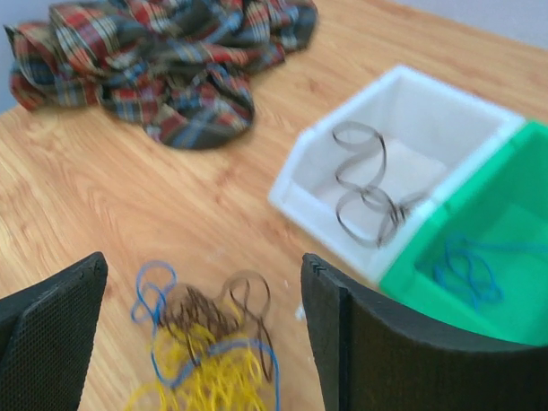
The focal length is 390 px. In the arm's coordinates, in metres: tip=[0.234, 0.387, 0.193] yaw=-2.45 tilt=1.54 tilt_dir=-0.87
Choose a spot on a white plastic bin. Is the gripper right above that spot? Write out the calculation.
White plastic bin: pixel (318, 220)
Going straight down, the gripper lands at: (235, 378)
Error right in the image ≈ 0.073 m
Error up in the image ≈ 0.120 m
Image right, in the arm's axes = (cos(yaw), sin(yaw)) = (cos(-2.45), sin(-2.45)) = (-0.770, -0.638)
Image up, in the arm's axes = (-sin(yaw), cos(yaw)) = (0.638, -0.770)
Move = error right × image right + error up × image up = 0.073 × (-0.770, -0.638) + 0.120 × (0.638, -0.770) = (0.020, -0.139) m
Goal = tip + move = (0.234, 0.387) + (0.020, -0.139) = (0.254, 0.248) m
Length of the move = √(0.020² + (-0.139)²) = 0.140 m
Lined up (within 0.02 m)? 0.140 ≥ 0.02, so no
